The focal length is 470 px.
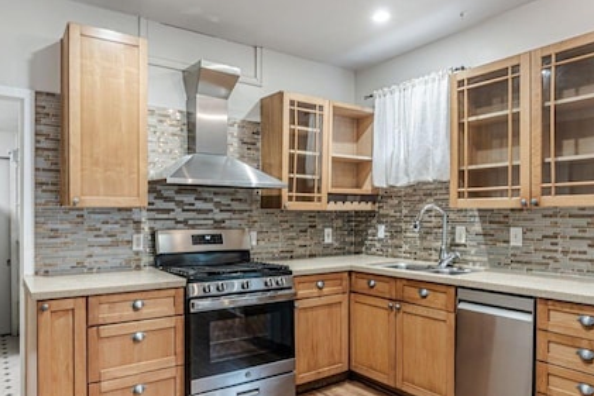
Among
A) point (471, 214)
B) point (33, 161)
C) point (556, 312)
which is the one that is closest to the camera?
point (556, 312)

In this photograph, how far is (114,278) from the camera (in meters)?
2.70

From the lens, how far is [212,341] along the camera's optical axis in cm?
275

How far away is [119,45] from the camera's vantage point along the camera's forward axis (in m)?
2.79

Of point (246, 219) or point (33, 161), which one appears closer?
point (33, 161)

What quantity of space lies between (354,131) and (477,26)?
128cm

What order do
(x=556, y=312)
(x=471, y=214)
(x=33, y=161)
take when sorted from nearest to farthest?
(x=556, y=312), (x=33, y=161), (x=471, y=214)

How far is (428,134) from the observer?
3.50 metres

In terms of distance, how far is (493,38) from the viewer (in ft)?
10.8

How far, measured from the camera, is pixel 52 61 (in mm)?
2871

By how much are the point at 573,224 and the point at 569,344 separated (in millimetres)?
850

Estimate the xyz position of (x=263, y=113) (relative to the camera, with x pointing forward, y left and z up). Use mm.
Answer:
(3772, 275, 671)

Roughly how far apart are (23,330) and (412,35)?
3324mm

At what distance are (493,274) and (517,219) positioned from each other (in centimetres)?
42

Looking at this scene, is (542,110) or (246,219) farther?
(246,219)

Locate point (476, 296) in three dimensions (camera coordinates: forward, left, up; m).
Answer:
(2.68, -1.01, -0.56)

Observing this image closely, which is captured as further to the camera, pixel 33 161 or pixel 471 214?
pixel 471 214

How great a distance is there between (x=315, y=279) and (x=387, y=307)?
525 mm

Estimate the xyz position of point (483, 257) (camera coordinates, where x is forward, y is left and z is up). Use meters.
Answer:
(3.33, -1.30, -0.42)

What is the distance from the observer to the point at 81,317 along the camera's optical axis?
7.70 ft

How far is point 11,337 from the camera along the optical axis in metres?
4.85

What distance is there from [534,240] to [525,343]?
0.83 metres

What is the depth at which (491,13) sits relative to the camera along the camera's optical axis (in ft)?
10.6
